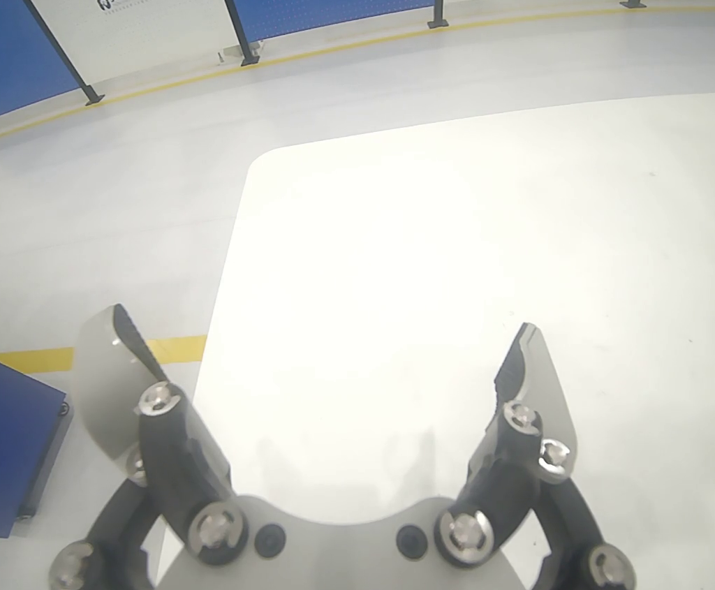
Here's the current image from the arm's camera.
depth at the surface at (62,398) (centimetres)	105
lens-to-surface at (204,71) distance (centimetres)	288
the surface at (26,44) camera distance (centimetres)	256
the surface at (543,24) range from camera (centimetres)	241
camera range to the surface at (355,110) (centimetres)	201
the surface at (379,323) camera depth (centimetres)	32
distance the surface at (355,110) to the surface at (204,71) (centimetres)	180
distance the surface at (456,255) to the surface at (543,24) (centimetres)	307
